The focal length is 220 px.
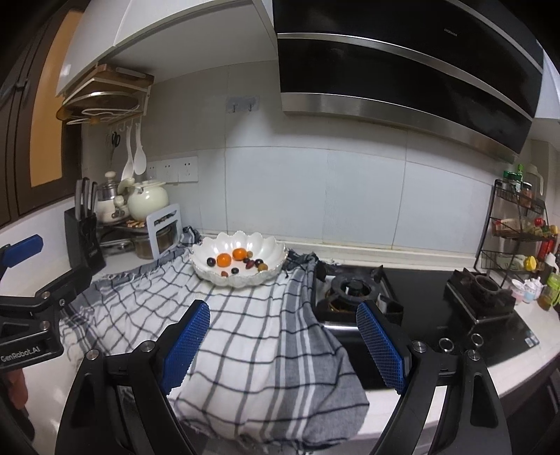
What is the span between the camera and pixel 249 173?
674 millimetres

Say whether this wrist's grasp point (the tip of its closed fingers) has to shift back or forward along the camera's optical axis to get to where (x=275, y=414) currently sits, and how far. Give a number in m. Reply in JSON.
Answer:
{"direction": "forward", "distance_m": 0.110}

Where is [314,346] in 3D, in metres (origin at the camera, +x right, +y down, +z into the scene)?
(0.057, 0.193, 0.357)

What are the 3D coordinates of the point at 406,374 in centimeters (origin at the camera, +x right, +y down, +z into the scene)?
(4.7, 5.1, 6.1)

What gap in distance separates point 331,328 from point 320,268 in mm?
186

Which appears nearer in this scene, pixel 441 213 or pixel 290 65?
pixel 290 65

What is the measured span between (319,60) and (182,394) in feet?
2.422

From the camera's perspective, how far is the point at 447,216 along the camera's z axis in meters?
0.619

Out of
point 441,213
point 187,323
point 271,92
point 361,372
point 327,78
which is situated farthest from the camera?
point 441,213

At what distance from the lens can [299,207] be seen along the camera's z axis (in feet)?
2.280

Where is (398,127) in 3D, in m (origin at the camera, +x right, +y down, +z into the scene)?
(0.363, -0.358, 0.541)

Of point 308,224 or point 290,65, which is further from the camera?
point 308,224

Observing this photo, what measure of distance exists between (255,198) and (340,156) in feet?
1.012

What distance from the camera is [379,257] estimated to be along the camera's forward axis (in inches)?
27.58

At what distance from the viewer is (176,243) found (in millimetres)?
737

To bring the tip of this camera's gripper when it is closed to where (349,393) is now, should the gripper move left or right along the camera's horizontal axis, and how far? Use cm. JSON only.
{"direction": "right", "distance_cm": 9.9}

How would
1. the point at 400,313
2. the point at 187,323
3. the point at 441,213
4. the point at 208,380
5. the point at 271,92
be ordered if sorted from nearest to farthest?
the point at 187,323
the point at 208,380
the point at 400,313
the point at 271,92
the point at 441,213

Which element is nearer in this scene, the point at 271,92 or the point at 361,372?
the point at 361,372

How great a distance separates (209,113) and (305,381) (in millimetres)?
781

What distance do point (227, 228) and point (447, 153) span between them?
0.841 metres

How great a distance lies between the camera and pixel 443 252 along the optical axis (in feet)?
2.194

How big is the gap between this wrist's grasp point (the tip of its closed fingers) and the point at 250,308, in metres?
0.376

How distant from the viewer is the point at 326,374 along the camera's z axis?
30.1 cm

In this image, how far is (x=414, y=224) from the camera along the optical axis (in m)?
0.654

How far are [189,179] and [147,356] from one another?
2.457ft

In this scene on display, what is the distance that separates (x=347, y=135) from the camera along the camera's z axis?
58.4 cm

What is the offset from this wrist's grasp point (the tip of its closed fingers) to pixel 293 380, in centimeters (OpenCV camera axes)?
(1.4, 18.8, 16.6)
